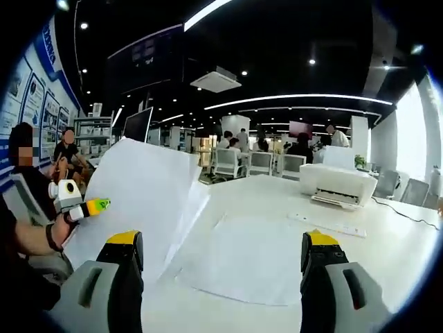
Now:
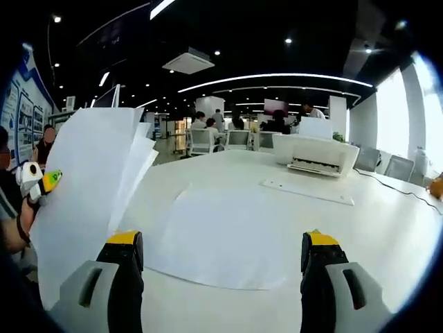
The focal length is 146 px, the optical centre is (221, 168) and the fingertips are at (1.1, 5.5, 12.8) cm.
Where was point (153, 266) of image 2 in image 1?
[198, 285]
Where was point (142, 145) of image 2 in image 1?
[197, 191]
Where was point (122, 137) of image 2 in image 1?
[177, 180]
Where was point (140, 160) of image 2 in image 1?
[196, 205]
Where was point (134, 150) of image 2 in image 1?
[191, 197]
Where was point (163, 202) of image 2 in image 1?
[202, 230]
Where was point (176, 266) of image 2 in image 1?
[216, 285]
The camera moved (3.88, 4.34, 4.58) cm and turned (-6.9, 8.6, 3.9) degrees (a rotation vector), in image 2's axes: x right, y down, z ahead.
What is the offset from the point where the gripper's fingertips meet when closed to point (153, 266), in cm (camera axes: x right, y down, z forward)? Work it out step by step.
In image 1: (198, 285)
Lens distortion: too large to triangulate
Depth by eye: about 13.7 cm
Right of the camera: about -8.5 cm
Down from the camera: about 12.1 cm
Offset = (right, down, depth) - fingertips = (-8.5, 12.1, 13.7) - (1.1, 5.5, 12.8) = (-9.6, 6.6, 0.9) cm
Between the fingers? no
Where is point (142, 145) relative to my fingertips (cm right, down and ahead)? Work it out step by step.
In image 1: (197, 191)
Lens distortion: too large to triangulate
Depth by eye: about 17.3 cm
Right of the camera: about -10.6 cm
Down from the camera: about -3.1 cm
Offset = (right, down, depth) - fingertips = (-10.6, -3.1, 17.3) - (1.1, 5.5, 12.8) = (-11.7, -8.6, 4.5) cm
Between the fingers? no
